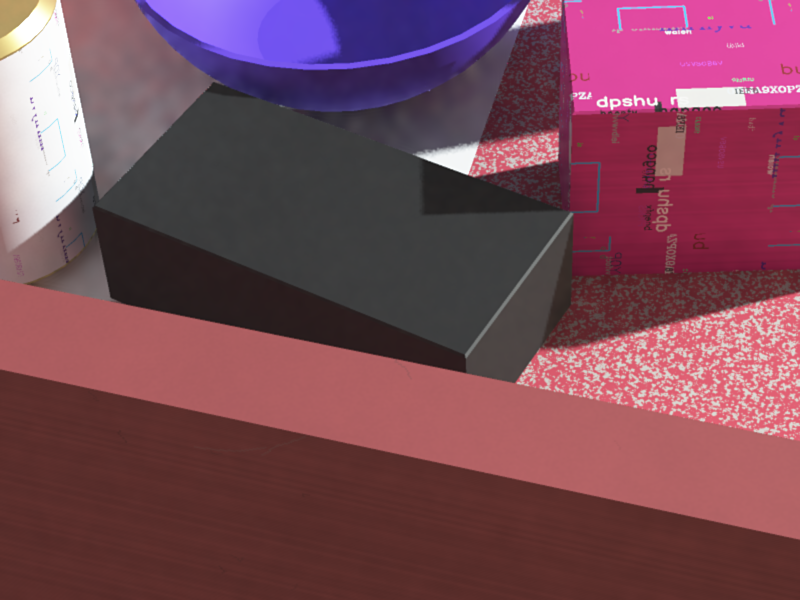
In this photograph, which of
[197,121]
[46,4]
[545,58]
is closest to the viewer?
[46,4]

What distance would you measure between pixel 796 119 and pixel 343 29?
0.730 ft

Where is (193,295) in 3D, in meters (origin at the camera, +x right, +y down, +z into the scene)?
(-0.072, -0.002, 0.720)

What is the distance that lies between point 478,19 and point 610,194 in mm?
143

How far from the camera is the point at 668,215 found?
0.727 metres

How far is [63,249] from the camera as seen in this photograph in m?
0.752

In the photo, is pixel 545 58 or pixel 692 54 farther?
pixel 545 58

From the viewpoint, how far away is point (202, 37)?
0.828m

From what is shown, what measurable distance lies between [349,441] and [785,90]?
0.388m

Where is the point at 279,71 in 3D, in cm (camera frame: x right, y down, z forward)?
(-4.4, -8.3, 75.1)

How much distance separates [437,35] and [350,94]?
0.088m

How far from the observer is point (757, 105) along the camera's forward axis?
2.267 ft

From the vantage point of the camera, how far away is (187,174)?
0.726 meters

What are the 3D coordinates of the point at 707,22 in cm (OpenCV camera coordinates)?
(10.7, -9.7, 72.2)

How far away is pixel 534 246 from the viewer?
694 millimetres

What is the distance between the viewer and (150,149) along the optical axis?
0.735m

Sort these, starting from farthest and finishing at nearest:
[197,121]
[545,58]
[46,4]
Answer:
[545,58], [197,121], [46,4]

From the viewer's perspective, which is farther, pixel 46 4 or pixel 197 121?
pixel 197 121

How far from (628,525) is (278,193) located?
395 mm

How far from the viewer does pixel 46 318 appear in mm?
367

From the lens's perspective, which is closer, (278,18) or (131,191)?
(131,191)

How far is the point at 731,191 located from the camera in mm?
718

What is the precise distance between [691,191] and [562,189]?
0.064 m
